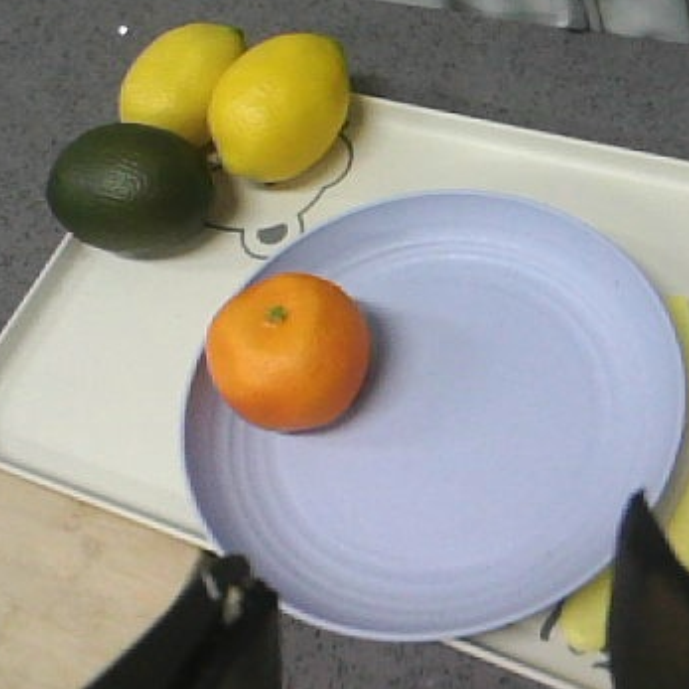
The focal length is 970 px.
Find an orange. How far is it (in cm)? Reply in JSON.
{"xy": [288, 344], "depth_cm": 41.1}
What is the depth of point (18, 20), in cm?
63.7
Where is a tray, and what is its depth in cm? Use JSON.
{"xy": [72, 404], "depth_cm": 49.1}
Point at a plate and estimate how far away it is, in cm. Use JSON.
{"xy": [459, 503], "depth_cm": 43.2}
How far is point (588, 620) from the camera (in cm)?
39.1
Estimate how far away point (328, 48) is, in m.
0.512
